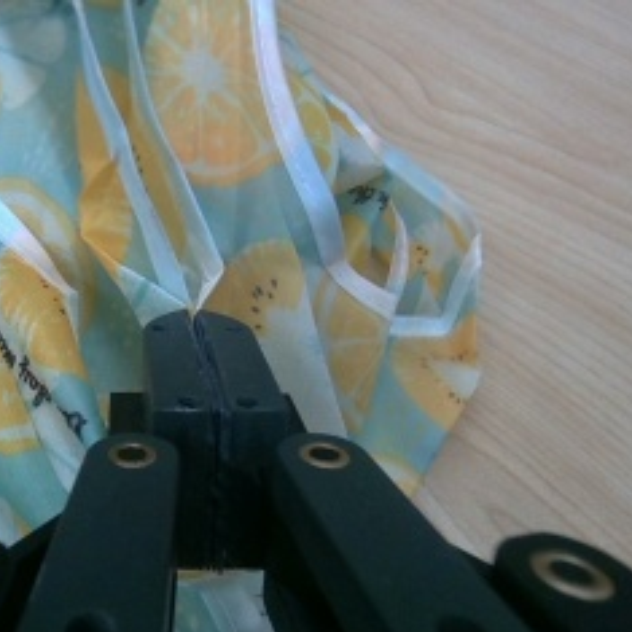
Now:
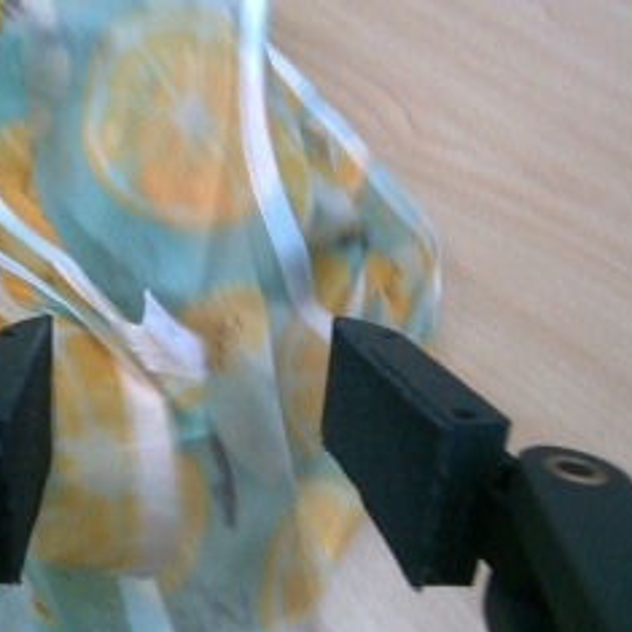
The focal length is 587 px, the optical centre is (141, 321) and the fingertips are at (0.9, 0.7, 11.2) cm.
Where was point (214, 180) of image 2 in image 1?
[235, 134]
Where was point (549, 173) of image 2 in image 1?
[569, 138]
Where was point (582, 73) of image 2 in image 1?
[599, 39]
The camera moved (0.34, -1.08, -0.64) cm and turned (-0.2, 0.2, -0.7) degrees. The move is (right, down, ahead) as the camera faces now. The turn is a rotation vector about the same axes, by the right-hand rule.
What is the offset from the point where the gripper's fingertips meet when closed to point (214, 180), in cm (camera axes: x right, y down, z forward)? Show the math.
Match in image 1: (235, 134)
Lens distortion: small
Corrected for the turn = (235, 134) rotated by (0.2, -0.2, 0.7) degrees = (235, 133)
Disparity in y = 133 - 180 = -47 px
Pixels from centre = 133 - 321 = -188 px
Depth = (focal length · move down - pixels from centre · move ahead) / disparity = (587 · (-1.08) - (-188) · (-0.64)) / (-47) = (-633.96 - 120.32) / (-47) = -754.28 / (-47) = 16.0 cm
Right of the camera = (x - centre x) · depth / focal length = (214 - 141) · 16.0 / 587 = 2.0 cm
Down from the camera = (y - centre y) · depth / focal length = (180 - 321) · 16.0 / 587 = -3.8 cm
Offset = (right, down, depth) - fingertips = (2.0, -3.8, 16.0) - (0.9, 0.7, 11.2) = (1.1, -4.5, 4.8) cm
Would closing now pinch that exact spot? no
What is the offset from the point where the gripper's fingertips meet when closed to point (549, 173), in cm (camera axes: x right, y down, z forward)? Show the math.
Match in image 1: (569, 138)
Lens distortion: small
Corrected for the turn = (569, 138) rotated by (0.2, -0.2, 0.7) degrees = (569, 141)
Disparity in y = 141 - 173 = -32 px
Pixels from centre = 141 - 321 = -180 px
Depth = (focal length · move down - pixels from centre · move ahead) / disparity = (587 · (-1.08) - (-180) · (-0.64)) / (-32) = (-633.96 - 115.2) / (-32) = -749.16 / (-32) = 23.4 cm
Right of the camera ≈ 16.5 cm
Down from the camera ≈ -6.0 cm
Offset = (right, down, depth) - fingertips = (16.5, -6.0, 23.4) - (0.9, 0.7, 11.2) = (15.6, -6.7, 12.2) cm
Would closing now pinch that exact spot? no
